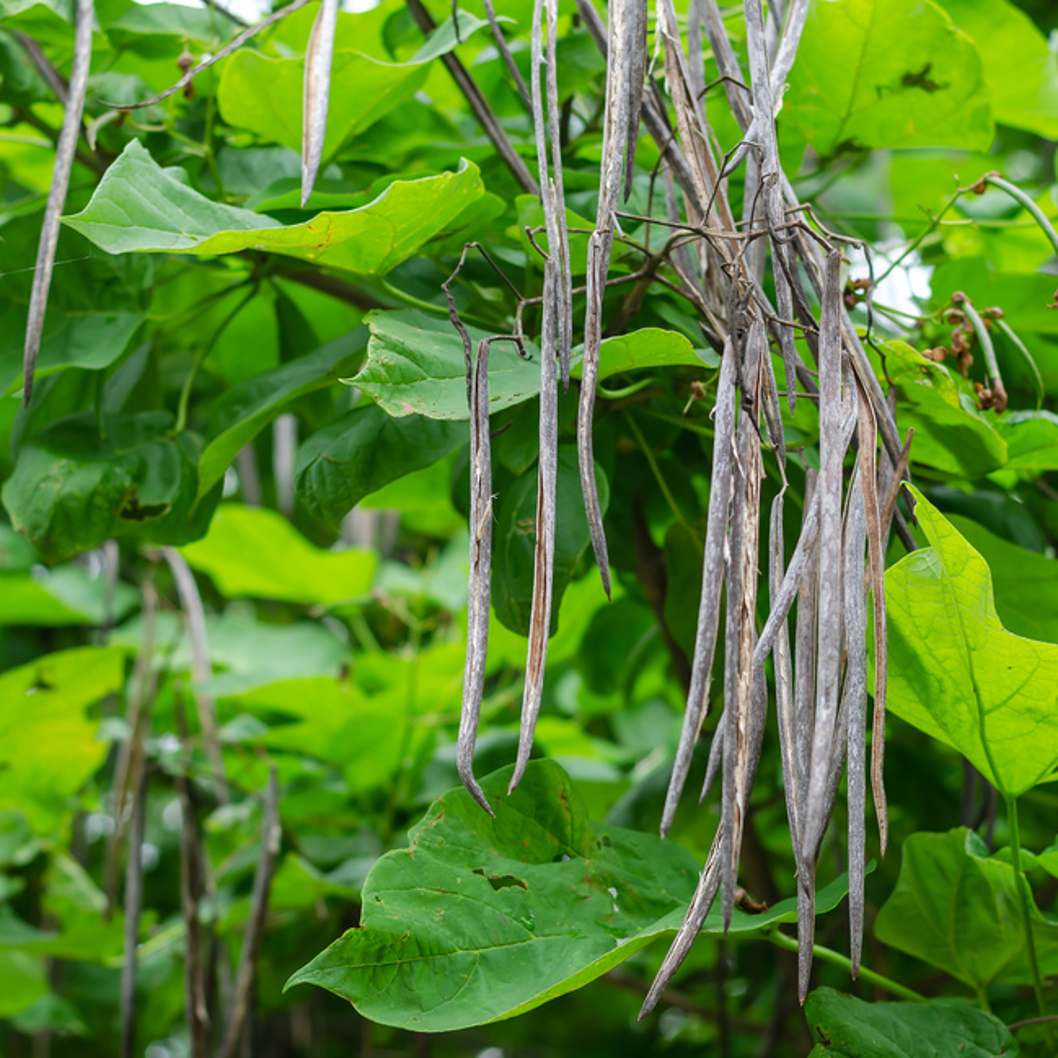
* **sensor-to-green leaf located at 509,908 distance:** 69 centimeters
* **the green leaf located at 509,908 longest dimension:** 22 centimeters
